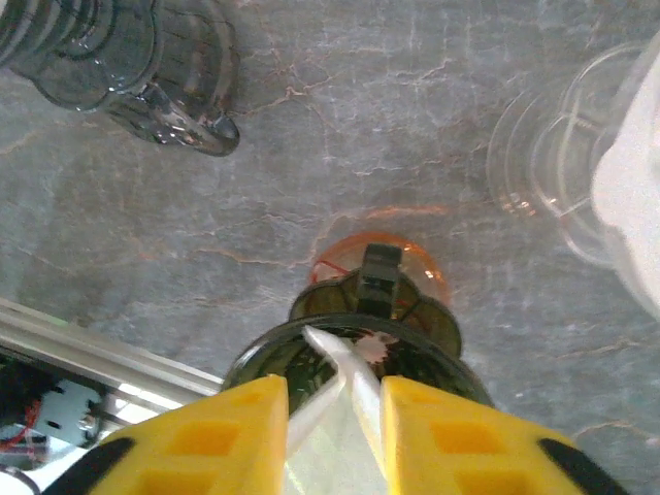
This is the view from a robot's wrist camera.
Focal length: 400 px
What's the length of the vector from the surface at <410, 436> to the surface at <22, 209>? In centimeters, please.
40.2 cm
What's the z-distance of the surface at <410, 436> from the camera? In centimeters, please.
6.5 cm
What is the depth value of the surface at <22, 209>? In centimeters, please.
34.5 cm
Checking: how far is the surface at <355, 206> from the surface at <477, 444>? In centimeters, please.
23.0 cm
In terms of distance from the camera, does the surface at <477, 444> exceed the surface at <485, 173>?
nope
